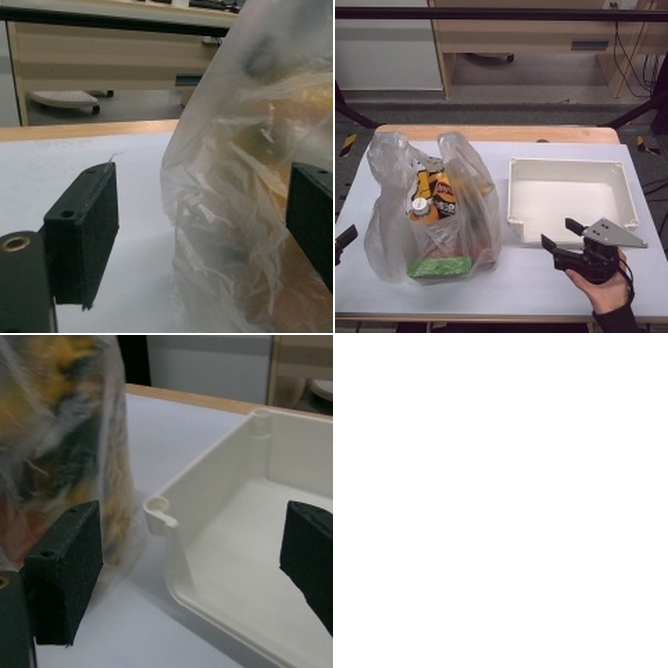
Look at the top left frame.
<question>Does the surface at (29, 64) lie beyond 0.7 meters of the camera?
A) Yes B) No</question>
<answer>A</answer>
<question>How much distance separates the camera from the surface at (2, 158)?
A) 0.9 meters B) 0.4 meters C) 0.6 meters</question>
<answer>B</answer>
<question>Figure out whether the surface at (89, 95) or the surface at (292, 196) is nearer the camera.
A) the surface at (292, 196) B) the surface at (89, 95)</question>
<answer>A</answer>
<question>Find the distance between the surface at (129, 117) and the camera.
A) 3.6 meters B) 6.5 meters C) 1.1 meters D) 2.0 meters</question>
<answer>D</answer>
<question>What distance separates the surface at (15, 25) from the camera?
A) 2.0 meters B) 1.2 meters C) 3.2 meters</question>
<answer>B</answer>
<question>For this image, is the surface at (17, 243) less than 0.2 meters away from the camera?
A) Yes B) No</question>
<answer>A</answer>
